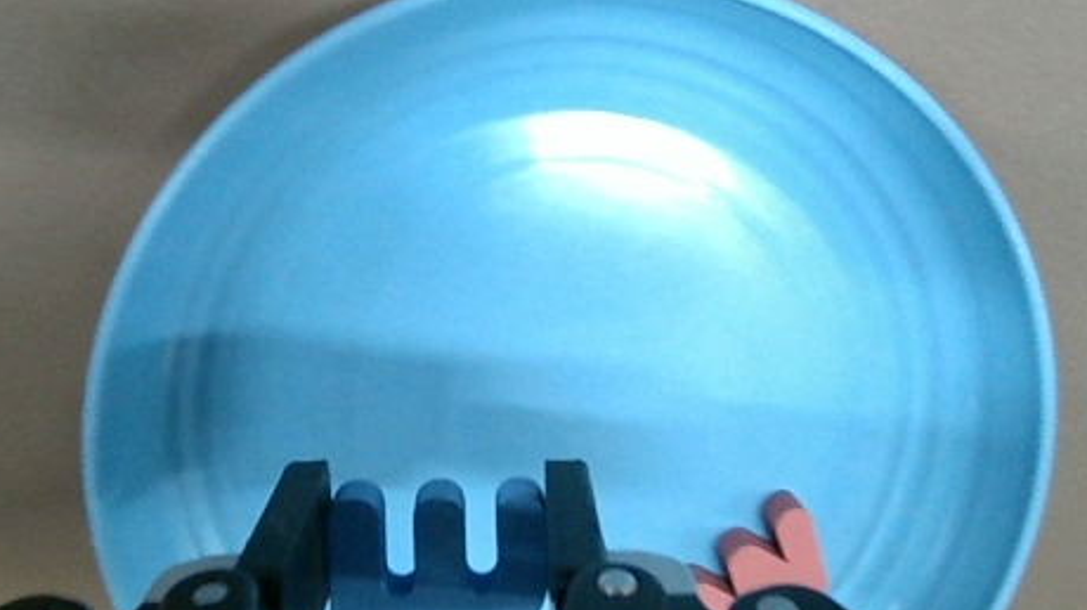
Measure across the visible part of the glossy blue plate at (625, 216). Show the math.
Real span ≈ 18.5 cm
Opposite edges: (124, 266), (1049, 343)
Span in the image = √((1049 - 124)² + (343 - 266)²) = 928 px
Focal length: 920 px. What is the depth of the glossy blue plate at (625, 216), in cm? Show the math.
Depth = focal length · real span / span in the image = 920 · 18.5 / 928 = 18.3 cm
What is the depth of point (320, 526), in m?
0.148
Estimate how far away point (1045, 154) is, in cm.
21.1
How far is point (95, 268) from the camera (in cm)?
19.6
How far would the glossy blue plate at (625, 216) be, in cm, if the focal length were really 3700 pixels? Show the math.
Depth = focal length · real span / span in the image = 3700 · 18.5 / 928 = 73.8 cm
